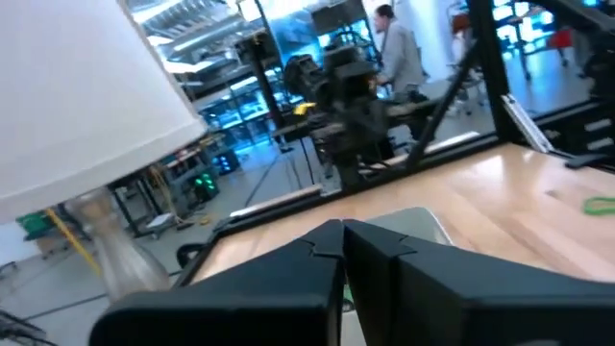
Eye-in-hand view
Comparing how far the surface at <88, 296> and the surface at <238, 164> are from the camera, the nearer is the surface at <88, 296>.
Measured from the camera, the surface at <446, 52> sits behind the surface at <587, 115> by 2.84 m.
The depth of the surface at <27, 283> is 4.08 m.
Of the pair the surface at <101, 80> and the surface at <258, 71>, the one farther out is the surface at <258, 71>.
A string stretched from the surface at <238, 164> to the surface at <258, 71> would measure 3.38 m.
